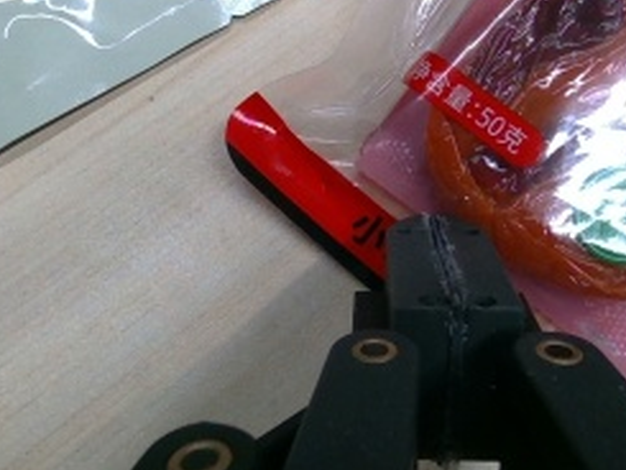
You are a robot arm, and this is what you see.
Q: How far does the point at [611, 228] sit from the point at [190, 346]? In millimetres, please. Leave out the unit.
A: 81
Q: Looking at this photo, would you say the point at [182, 287] is nearer to the camera than the point at [611, 228]? (Y/N)
A: N
Q: what depth is the point at [231, 348] at
In millimetres, please. Leave out the unit.
A: 112
